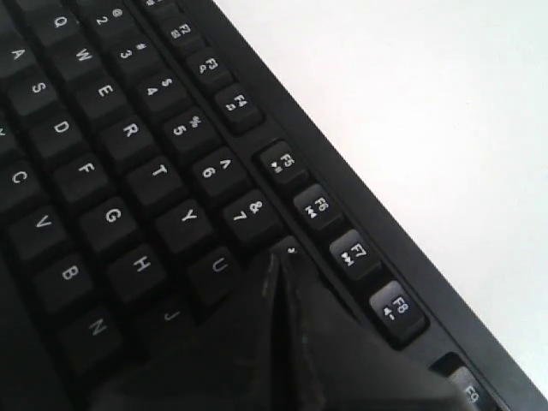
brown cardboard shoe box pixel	Not visible.
